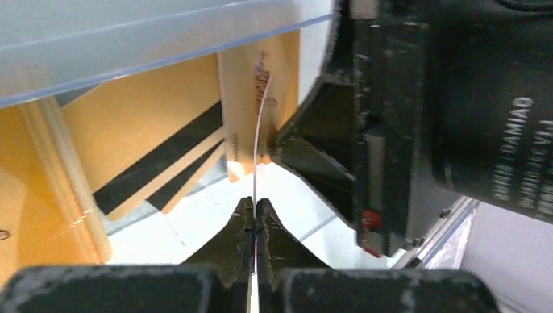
direct distance the spot at (184, 104)–the spot at (114, 132) (millimetres): 32
direct distance the spot at (142, 235)–the spot at (221, 240) (millimetres): 91
farther from viewpoint the spot at (142, 235) vs the spot at (221, 240): spot at (142, 235)
the spot at (184, 104) depth (from camera) (millimetres): 152
Euclidean distance the spot at (88, 179) to the spot at (375, 155) (millimetres): 107
camera-to-spot at (207, 73) distance (millimetres): 153
measured depth of the spot at (88, 179) (millimetres): 132
the spot at (114, 132) observed depth (millimetres): 135
